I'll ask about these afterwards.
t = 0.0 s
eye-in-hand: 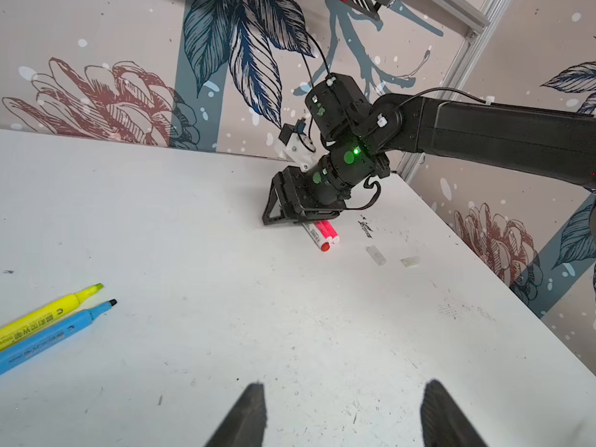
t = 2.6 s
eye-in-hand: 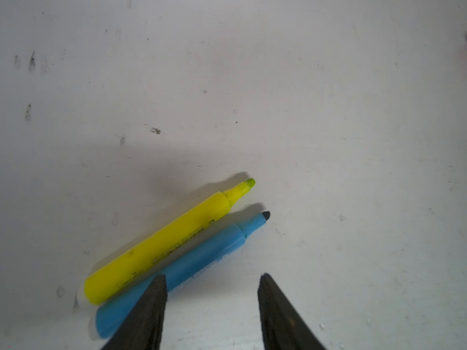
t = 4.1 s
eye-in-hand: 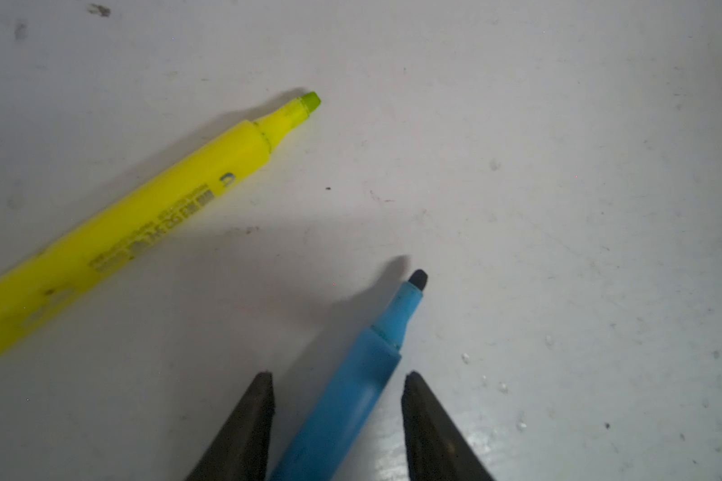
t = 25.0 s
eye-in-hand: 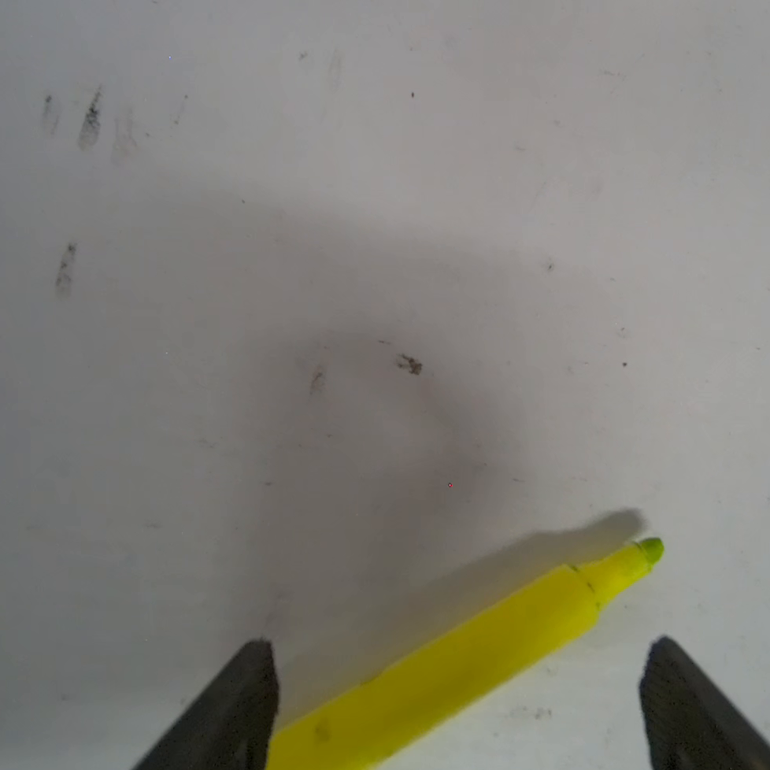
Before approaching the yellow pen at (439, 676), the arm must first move 0 centimeters to the left and 2 centimeters down.
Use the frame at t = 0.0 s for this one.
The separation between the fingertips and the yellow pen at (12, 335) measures 32 centimeters.
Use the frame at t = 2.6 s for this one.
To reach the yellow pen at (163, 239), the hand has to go left.
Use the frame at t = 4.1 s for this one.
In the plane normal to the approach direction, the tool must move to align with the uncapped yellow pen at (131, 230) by 6 centimeters to the left and 5 centimeters up.
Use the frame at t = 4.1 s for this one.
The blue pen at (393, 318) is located 3 centimeters from the end effector's fingertips.
